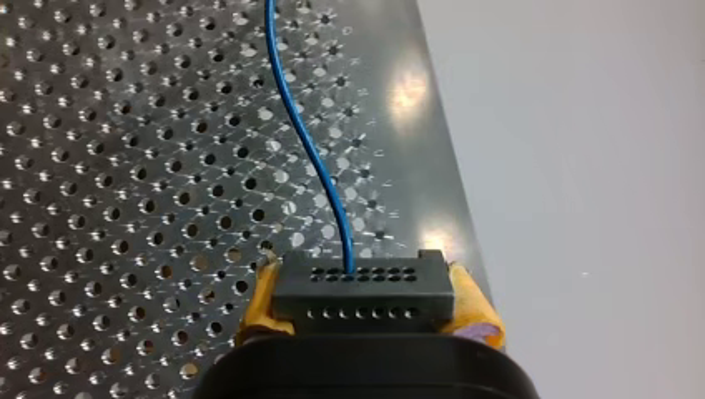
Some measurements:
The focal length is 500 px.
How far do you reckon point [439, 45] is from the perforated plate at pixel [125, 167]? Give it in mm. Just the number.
212

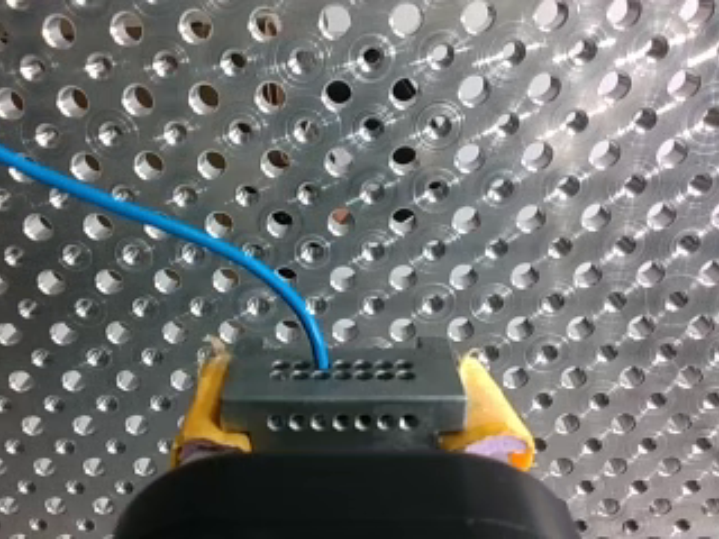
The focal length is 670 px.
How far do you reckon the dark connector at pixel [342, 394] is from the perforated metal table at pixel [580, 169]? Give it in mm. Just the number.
134

